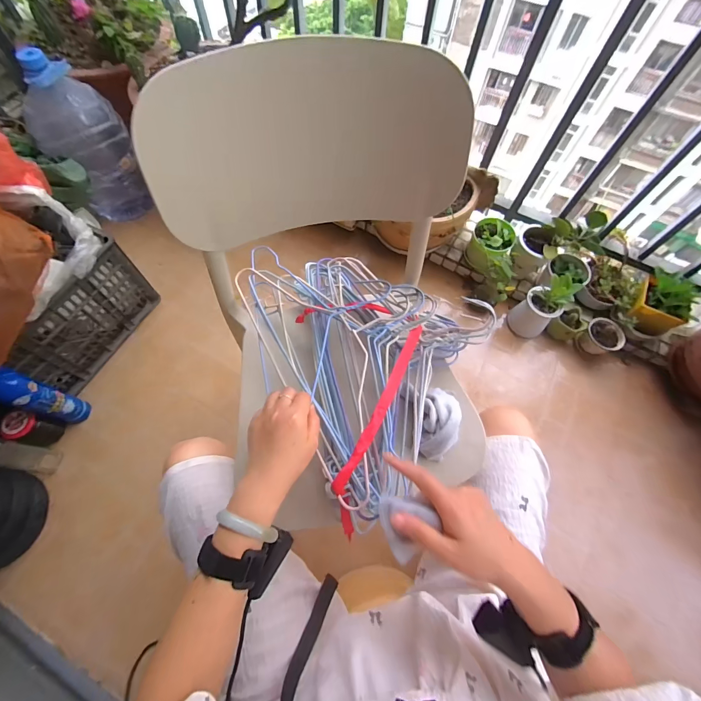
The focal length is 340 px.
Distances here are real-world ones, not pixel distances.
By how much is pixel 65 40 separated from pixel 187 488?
1279mm

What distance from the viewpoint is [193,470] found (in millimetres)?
455

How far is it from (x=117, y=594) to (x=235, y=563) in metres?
0.637

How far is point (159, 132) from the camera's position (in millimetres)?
332

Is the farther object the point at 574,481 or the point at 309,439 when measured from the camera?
the point at 574,481

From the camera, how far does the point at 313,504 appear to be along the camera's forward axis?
1.467 feet

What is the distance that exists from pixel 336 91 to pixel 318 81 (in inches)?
0.87

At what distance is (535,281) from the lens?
3.412ft

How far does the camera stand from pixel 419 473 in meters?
0.337

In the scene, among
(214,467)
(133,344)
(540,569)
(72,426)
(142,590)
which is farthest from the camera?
(133,344)

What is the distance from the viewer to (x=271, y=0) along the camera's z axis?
94.3cm

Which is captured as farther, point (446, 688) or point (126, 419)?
point (126, 419)

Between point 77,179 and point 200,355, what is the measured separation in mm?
560

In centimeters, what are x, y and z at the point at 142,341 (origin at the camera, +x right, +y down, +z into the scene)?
(-60.2, -2.7, 98.1)

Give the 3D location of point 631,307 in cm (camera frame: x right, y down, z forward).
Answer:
(76.1, -11.6, 92.1)

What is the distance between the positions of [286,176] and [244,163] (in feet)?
0.181

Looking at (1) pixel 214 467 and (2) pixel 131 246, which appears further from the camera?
(2) pixel 131 246

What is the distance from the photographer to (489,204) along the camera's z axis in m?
0.963

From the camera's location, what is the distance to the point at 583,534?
820 mm

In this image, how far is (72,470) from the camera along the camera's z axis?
2.710ft

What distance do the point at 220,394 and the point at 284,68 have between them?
28.45 inches

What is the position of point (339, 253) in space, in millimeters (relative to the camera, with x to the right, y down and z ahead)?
(-37, -332, 1166)

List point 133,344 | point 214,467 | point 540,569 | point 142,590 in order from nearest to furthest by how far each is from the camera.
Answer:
point 540,569
point 214,467
point 142,590
point 133,344
